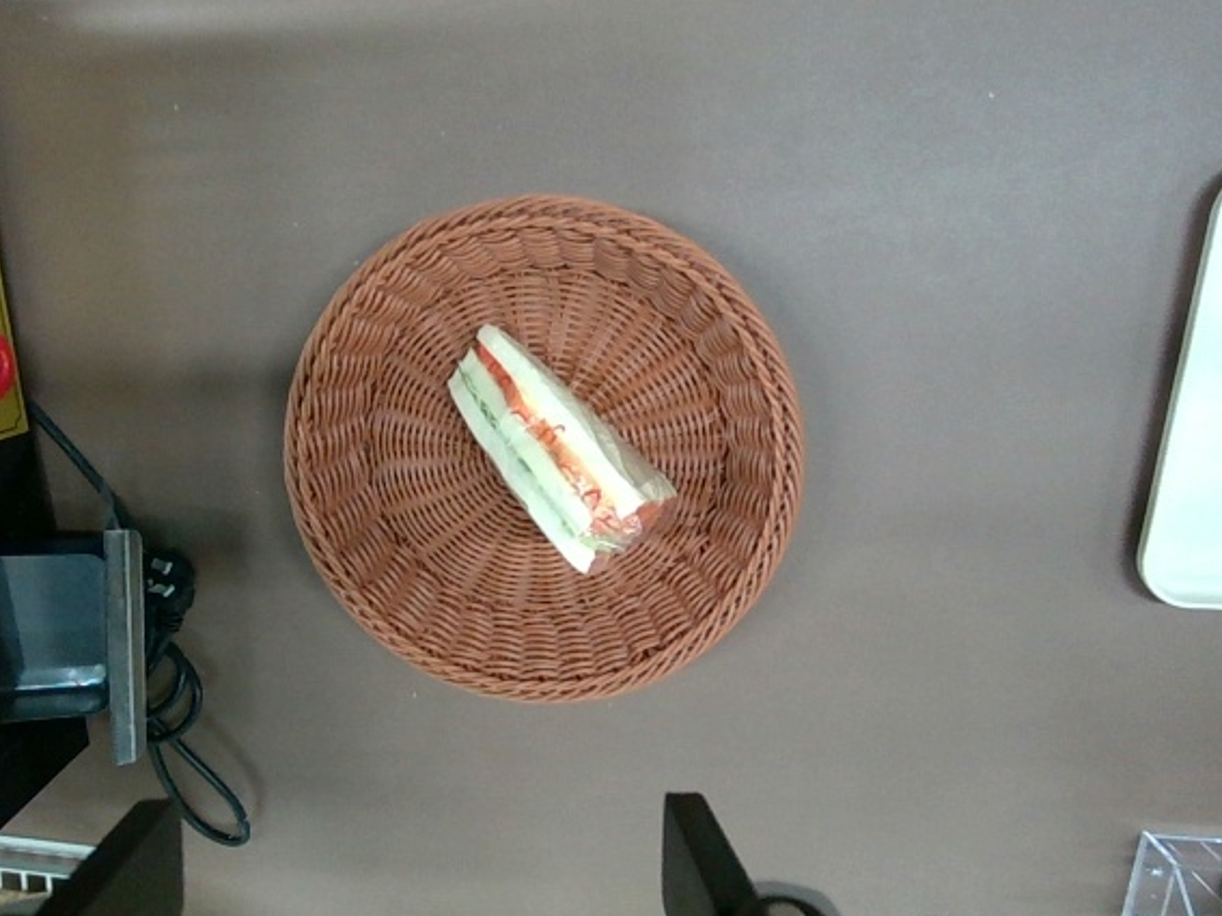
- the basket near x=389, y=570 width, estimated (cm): 29
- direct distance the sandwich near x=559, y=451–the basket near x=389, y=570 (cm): 17
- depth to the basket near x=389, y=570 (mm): 523
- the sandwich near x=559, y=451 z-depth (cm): 42
